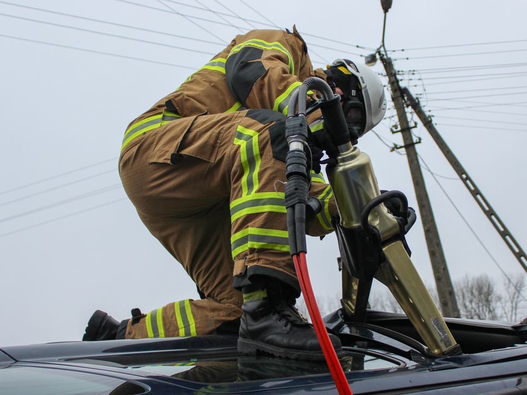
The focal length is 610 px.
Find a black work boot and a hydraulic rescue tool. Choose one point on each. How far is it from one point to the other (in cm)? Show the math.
Black work boot: at (279, 330), depth ~ 160.8 cm
Hydraulic rescue tool: at (355, 227), depth ~ 161.4 cm
Difference across the image ~ 33.8 cm
Depth difference = 161.4 - 160.8 = 0.6 cm
Straight-line distance = sqrt(difference across the image**2 + depth difference**2) = sqrt(33.8**2 + 0.6**2) = 33.8 cm
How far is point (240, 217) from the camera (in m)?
1.78
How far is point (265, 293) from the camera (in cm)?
167.7
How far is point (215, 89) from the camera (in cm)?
236.3
